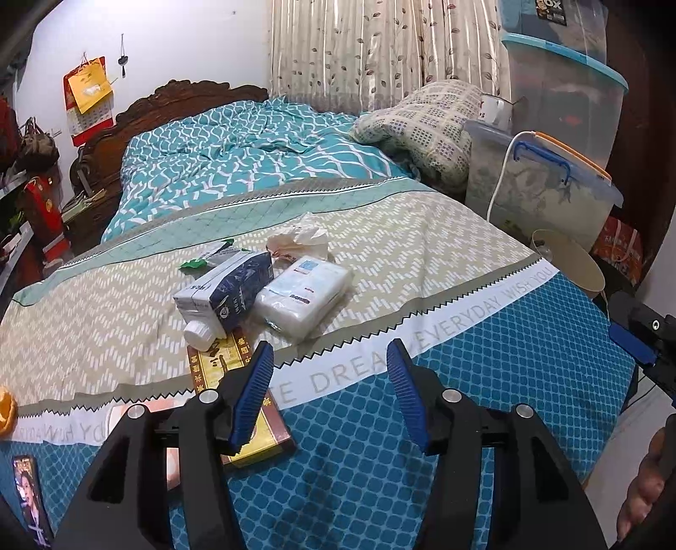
Of the spot at pixel 137,304 and the bed seen at 486,372, the more remote from the camera is the spot at pixel 137,304.
Measured point to point, the bed seen at 486,372 and the carton seen at 230,292 are 0.255 meters apart.
The distance separating the spot at pixel 191,232 and the spot at pixel 247,230 is roughly 0.112 meters.
Looking at the spot at pixel 192,340 and the spot at pixel 322,298, the camera sits closer to the spot at pixel 192,340.
